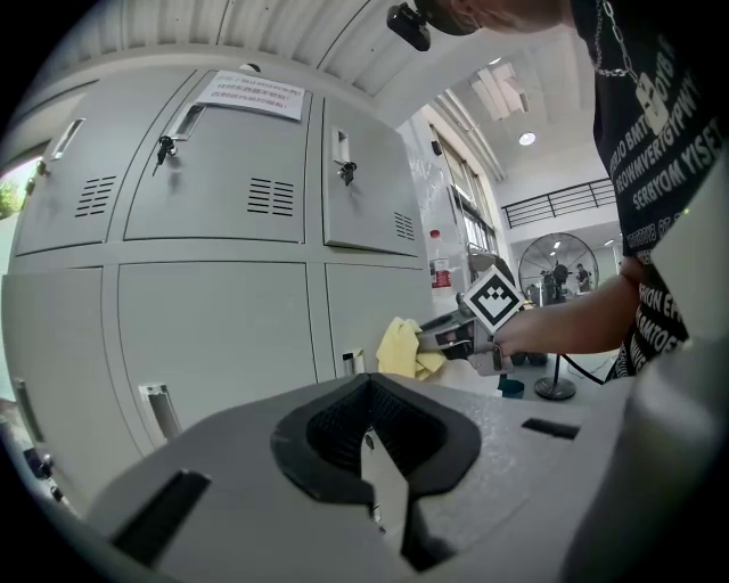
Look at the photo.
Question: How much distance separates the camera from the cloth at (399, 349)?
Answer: 27.1 centimetres

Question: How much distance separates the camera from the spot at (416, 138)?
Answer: 151.0 centimetres

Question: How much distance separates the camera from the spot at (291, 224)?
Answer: 24.1 centimetres

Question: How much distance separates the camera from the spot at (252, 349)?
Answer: 19.3 centimetres

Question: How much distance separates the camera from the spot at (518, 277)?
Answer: 402.7 centimetres

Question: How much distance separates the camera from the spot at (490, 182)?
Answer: 411.6 centimetres

